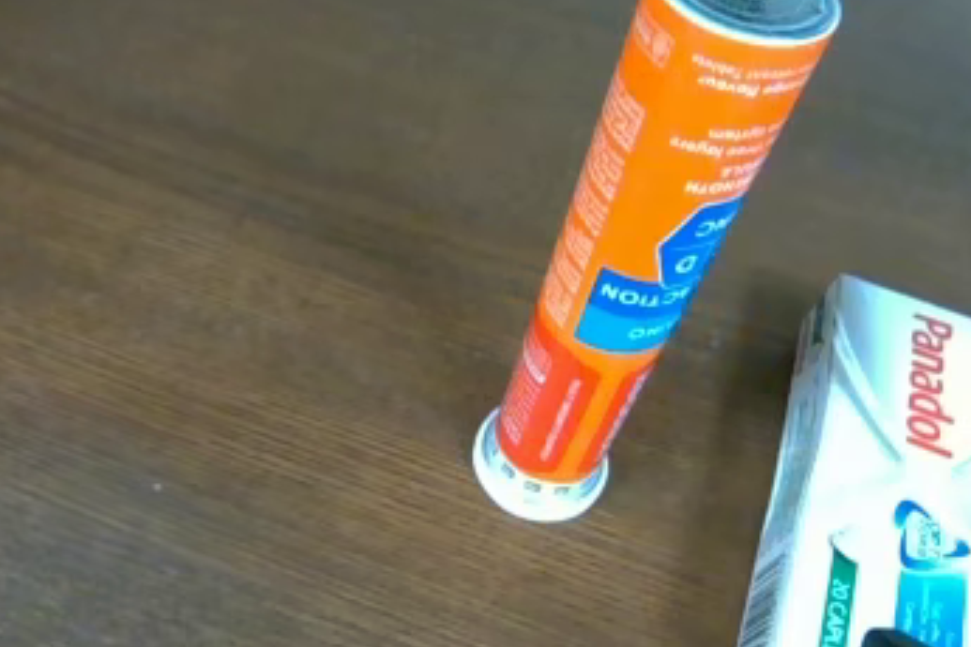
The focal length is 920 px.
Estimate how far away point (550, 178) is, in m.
0.306
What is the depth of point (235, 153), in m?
0.298
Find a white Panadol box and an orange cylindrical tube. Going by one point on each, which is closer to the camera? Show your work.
White Panadol box: pixel (890, 552), depth: about 20.4 cm
Orange cylindrical tube: pixel (738, 9), depth: about 13.0 cm
Compare the depths: 13.0 < 20.4
Closer: orange cylindrical tube
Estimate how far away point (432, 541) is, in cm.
22.5
